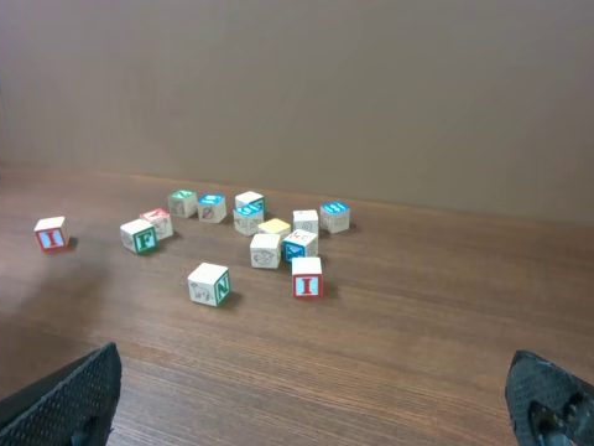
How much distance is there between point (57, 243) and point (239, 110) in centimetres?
31.8

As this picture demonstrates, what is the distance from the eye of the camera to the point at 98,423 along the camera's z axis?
8.8 centimetres

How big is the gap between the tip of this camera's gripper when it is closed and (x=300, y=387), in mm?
236

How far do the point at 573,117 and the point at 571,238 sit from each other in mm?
156

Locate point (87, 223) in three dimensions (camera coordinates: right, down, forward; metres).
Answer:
(-0.298, 0.001, 0.582)

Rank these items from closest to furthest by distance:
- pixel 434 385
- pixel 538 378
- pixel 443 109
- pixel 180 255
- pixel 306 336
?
1. pixel 538 378
2. pixel 434 385
3. pixel 306 336
4. pixel 180 255
5. pixel 443 109

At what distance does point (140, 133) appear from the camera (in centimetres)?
72.3

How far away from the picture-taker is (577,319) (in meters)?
0.369

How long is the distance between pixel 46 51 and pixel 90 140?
16.2 centimetres

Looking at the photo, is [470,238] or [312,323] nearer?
[312,323]

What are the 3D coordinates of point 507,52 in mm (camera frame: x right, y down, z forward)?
(263, -212, 485)

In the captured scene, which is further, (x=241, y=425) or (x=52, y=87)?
(x=52, y=87)

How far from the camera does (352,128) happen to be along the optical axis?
1.948 ft

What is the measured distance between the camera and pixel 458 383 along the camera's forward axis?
30.8 cm

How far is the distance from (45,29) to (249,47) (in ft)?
1.235

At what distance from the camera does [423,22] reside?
50.2 cm

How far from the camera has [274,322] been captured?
1.245ft

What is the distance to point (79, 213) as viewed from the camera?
0.613 meters

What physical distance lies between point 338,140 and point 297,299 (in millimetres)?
290

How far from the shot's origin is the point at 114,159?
0.769m

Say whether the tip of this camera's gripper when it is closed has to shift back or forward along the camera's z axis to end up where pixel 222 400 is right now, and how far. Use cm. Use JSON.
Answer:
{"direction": "forward", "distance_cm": 20.8}

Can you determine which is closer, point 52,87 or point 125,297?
point 125,297

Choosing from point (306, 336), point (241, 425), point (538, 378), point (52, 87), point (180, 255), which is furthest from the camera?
point (52, 87)

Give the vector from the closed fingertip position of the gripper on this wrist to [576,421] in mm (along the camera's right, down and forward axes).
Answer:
(46, 1, -26)

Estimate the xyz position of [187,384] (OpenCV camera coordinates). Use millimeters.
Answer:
(-86, 127, 318)

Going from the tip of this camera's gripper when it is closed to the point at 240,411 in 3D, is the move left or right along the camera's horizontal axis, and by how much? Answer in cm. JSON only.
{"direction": "left", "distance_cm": 4.5}

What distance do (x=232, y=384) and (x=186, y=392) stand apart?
0.035m
